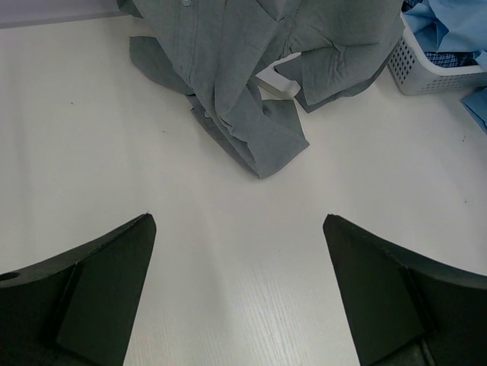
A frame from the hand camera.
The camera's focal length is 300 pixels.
On which side, left or right, of the fingers is the cloth at pixel <214, 43>? Answer in a sentence. -> I'd say left.
What is the forward (approach-axis) distance from the jaw tips to the cloth at pixel <214, 43> in mm? Tell me briefly. -> Looks like 288 millimetres.
